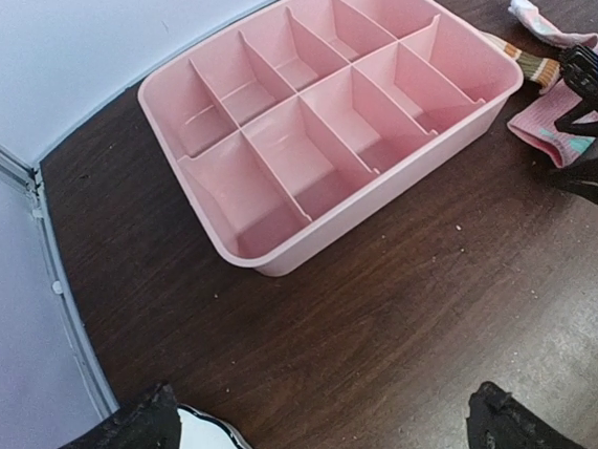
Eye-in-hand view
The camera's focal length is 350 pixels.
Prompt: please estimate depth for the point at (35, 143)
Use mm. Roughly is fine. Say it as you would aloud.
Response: Four hundred twenty-nine millimetres

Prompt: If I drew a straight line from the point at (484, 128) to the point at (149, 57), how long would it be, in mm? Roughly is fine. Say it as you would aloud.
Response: Four hundred fifty-seven millimetres

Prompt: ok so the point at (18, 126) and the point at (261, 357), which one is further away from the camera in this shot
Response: The point at (18, 126)

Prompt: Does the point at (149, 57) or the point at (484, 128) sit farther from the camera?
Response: The point at (149, 57)

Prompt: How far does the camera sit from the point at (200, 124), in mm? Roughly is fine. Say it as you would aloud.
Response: Three hundred eighty-one millimetres

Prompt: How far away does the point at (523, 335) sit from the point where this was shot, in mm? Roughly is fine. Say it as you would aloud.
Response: Two hundred fifty-eight millimetres

